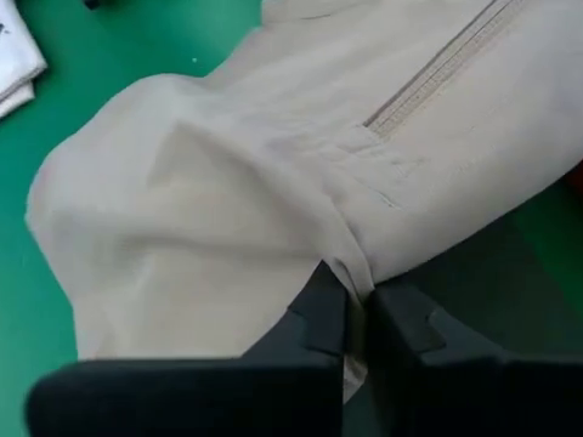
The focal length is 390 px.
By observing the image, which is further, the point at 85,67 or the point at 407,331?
the point at 85,67

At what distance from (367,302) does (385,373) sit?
0.016m

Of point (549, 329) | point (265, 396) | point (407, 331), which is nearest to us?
point (265, 396)

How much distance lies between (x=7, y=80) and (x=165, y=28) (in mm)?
179

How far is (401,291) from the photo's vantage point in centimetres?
8.2

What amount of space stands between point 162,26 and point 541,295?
0.456 meters

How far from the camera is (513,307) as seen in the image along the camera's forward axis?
29.2 centimetres

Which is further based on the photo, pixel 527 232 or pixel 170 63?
pixel 170 63

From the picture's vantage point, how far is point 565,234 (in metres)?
0.302

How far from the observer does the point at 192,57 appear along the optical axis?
16.56 inches

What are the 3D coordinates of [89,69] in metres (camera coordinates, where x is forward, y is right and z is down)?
(0.442, -0.222, -0.163)

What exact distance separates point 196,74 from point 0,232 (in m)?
0.247

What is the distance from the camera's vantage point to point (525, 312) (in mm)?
290

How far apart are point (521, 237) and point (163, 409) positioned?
33.5 cm

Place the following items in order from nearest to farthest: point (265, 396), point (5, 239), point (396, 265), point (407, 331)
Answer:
1. point (265, 396)
2. point (407, 331)
3. point (396, 265)
4. point (5, 239)

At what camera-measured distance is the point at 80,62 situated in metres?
0.447

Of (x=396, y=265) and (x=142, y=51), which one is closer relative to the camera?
(x=396, y=265)

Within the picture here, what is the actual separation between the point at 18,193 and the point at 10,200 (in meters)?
0.011

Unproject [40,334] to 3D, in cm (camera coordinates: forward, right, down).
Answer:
(35.5, -22.1, 10.2)

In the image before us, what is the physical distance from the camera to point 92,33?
45.8 centimetres

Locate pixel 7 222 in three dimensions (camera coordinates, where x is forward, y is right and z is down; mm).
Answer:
(397, -278, 4)

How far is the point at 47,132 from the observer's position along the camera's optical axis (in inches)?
16.72

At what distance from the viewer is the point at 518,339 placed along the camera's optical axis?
0.285 metres
